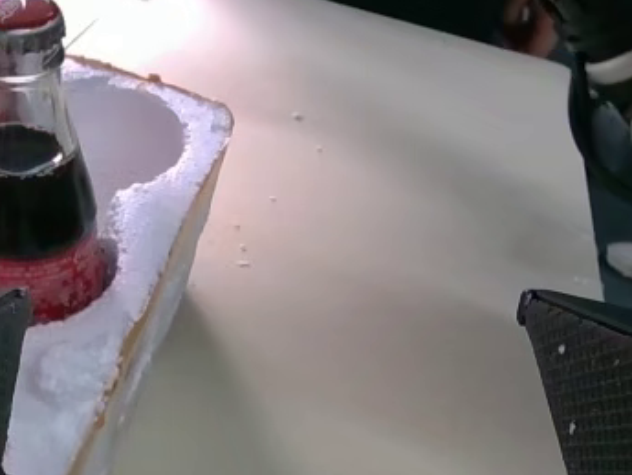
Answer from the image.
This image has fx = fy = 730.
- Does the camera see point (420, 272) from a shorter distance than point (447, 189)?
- yes
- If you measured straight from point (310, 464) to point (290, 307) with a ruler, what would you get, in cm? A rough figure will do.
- approx. 9 centimetres
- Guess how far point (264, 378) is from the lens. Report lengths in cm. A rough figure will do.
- approx. 33 centimetres
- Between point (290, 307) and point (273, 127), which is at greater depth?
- point (273, 127)
